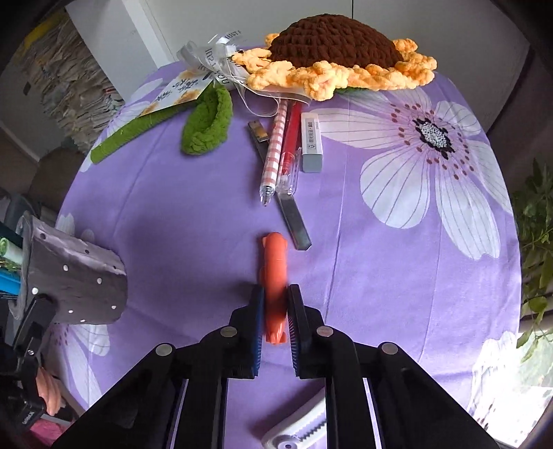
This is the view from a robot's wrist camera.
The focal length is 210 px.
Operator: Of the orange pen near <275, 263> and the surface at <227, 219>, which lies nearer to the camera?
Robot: The orange pen near <275, 263>
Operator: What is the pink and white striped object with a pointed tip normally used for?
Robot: Writing
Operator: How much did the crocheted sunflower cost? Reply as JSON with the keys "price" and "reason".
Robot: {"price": null, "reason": "The photo can't show what it cost."}
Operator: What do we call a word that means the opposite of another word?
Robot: A word with the opposite meaning is called an antonym.
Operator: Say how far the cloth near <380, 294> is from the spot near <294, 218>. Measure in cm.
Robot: 7.7 cm
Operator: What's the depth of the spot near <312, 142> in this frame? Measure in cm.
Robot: 15.5 cm
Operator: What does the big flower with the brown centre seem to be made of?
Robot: It seems to be made of crocheted yarn.
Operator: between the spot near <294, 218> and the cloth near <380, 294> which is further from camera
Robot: The spot near <294, 218>
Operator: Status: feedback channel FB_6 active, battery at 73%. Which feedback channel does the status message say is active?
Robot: FB_6
